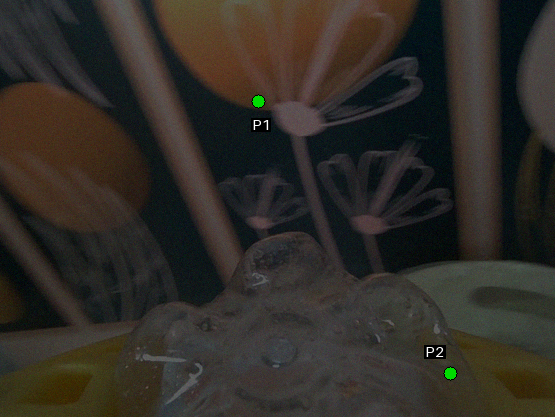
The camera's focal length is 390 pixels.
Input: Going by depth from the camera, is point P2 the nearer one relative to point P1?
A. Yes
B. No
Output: A
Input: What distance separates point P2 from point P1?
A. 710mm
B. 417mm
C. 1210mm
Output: B
